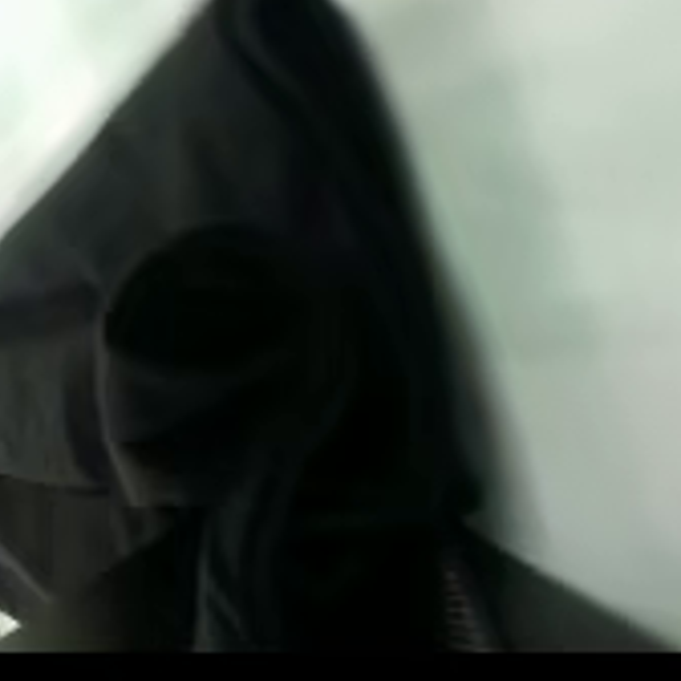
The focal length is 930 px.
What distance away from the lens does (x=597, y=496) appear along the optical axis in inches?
5.85

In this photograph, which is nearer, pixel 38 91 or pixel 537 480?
pixel 537 480

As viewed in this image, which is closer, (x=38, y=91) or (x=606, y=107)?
(x=606, y=107)

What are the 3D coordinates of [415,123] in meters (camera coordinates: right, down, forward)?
(0.012, -0.035, 0.149)

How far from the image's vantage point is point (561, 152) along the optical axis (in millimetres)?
130

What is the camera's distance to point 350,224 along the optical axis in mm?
156

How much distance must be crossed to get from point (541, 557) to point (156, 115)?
11.5 cm

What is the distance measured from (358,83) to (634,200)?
5.2cm

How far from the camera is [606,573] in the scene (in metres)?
0.153

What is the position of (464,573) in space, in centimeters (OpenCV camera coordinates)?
(2.2, 4.1, 16.3)

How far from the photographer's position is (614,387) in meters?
0.138

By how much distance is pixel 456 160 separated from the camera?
146 millimetres

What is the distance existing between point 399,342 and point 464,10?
0.054m

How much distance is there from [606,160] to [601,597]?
0.243 ft

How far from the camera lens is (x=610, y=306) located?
134mm

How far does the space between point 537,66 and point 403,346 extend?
51mm

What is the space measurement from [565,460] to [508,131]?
53 mm

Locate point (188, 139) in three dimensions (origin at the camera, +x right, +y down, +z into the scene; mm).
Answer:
(-30, -39, 181)

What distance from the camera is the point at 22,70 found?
0.249 meters

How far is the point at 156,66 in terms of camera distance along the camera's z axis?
0.619ft
